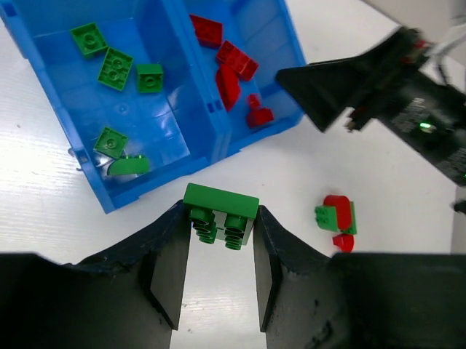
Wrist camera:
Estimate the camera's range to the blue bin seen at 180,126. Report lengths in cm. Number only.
40.7
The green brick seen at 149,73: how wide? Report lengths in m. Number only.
0.032
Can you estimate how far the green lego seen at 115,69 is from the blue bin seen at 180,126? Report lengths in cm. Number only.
10.9
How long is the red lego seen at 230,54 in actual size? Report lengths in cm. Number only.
6.2
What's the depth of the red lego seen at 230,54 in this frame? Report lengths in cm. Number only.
43.0
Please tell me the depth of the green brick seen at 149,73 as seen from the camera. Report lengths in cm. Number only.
36.2
